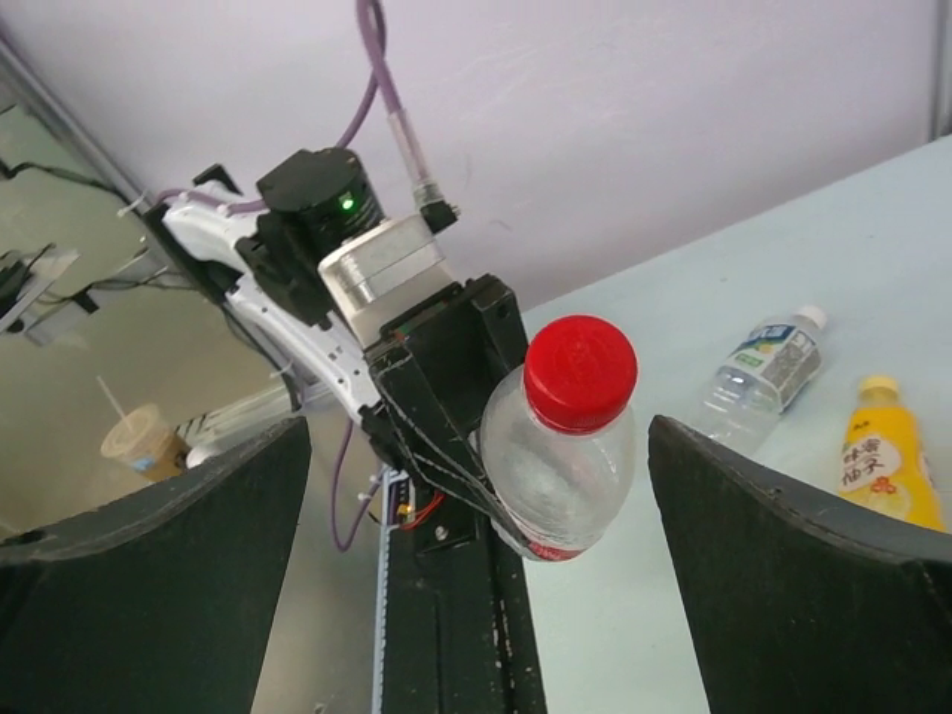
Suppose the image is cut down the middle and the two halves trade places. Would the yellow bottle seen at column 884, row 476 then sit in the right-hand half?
no

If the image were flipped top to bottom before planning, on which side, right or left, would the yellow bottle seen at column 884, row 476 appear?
right

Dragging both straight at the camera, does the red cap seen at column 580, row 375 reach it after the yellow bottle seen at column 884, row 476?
no

